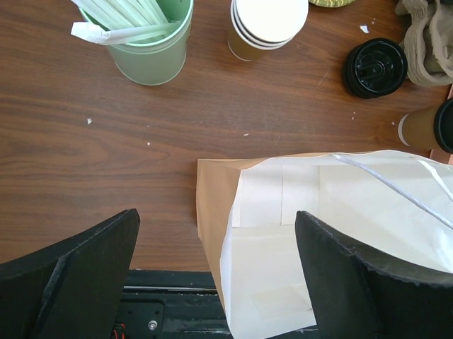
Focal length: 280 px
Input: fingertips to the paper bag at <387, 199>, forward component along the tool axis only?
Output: About 0.100 metres.
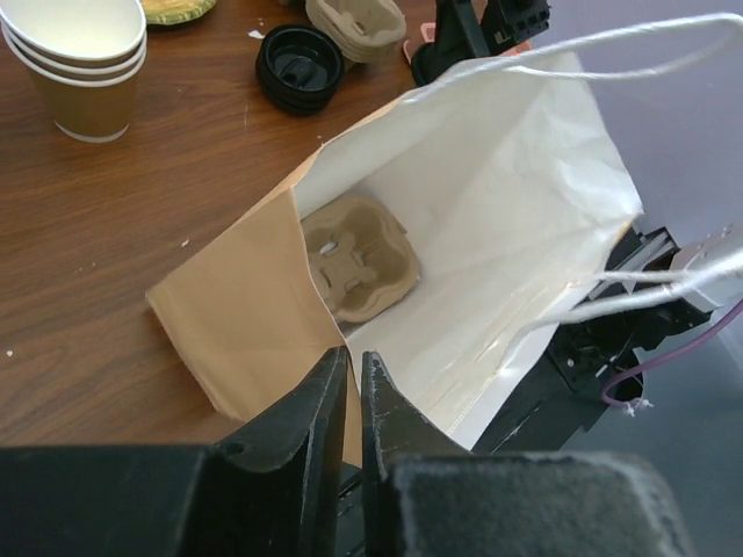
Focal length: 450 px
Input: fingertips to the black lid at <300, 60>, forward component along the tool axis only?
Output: About 0.429 metres.
